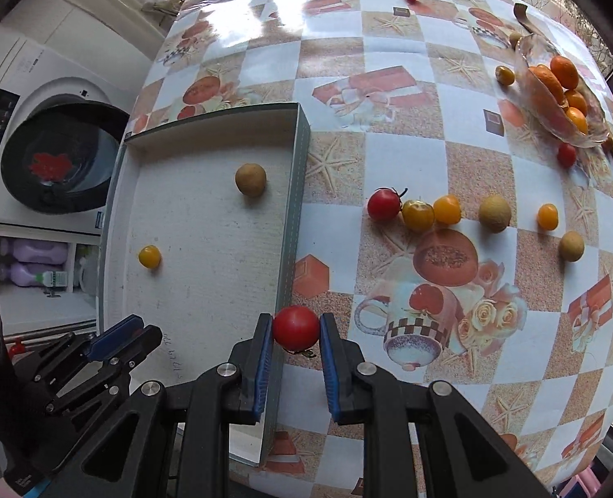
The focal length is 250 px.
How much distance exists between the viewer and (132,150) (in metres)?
0.221

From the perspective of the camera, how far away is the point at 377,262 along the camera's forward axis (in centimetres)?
17.7

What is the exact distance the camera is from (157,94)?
0.836 ft

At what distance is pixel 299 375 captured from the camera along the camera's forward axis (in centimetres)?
18.4

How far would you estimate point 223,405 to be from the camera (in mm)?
61

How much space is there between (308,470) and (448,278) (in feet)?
0.697

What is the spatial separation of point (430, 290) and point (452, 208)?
2.36 inches

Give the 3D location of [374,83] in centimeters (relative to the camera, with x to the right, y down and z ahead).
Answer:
(6.2, -14.9, 18.6)

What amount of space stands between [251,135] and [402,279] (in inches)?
6.86

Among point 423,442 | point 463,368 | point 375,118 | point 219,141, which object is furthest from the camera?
point 219,141

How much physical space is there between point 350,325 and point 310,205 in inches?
3.75

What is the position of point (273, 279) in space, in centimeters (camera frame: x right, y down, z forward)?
(-2.5, 2.3, 19.1)

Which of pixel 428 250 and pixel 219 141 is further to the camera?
pixel 219 141

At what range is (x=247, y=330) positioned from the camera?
0.632ft

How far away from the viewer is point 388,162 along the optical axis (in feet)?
0.590

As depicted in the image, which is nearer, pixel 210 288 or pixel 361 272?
pixel 361 272

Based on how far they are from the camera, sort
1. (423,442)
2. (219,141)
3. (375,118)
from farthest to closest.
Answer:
1. (219,141)
2. (375,118)
3. (423,442)

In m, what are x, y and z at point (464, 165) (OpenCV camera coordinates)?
(0.125, -0.067, 0.164)

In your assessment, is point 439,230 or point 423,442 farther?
point 439,230

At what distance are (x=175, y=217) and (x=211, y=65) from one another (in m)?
0.198

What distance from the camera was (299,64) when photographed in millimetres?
205

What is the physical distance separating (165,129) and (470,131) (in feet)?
0.919

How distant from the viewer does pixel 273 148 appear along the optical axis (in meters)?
0.200
